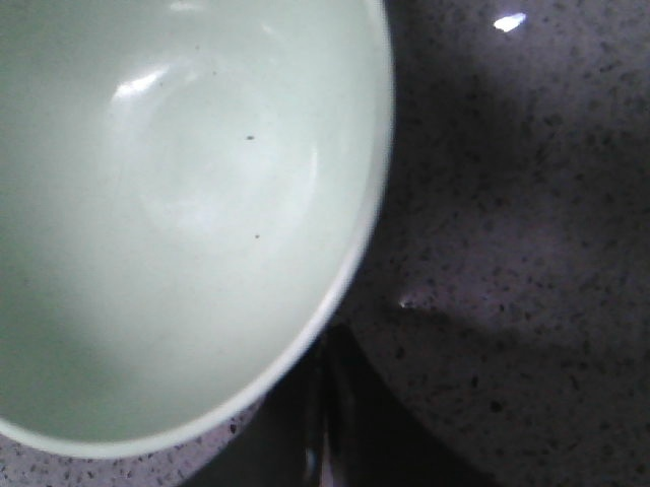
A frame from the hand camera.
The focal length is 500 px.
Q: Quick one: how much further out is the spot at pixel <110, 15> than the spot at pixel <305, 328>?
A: 2.4 in
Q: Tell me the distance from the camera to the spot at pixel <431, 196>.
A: 5.3 in
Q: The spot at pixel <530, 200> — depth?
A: 5.0 in
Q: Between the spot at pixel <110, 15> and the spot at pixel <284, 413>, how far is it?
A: 5.0 in
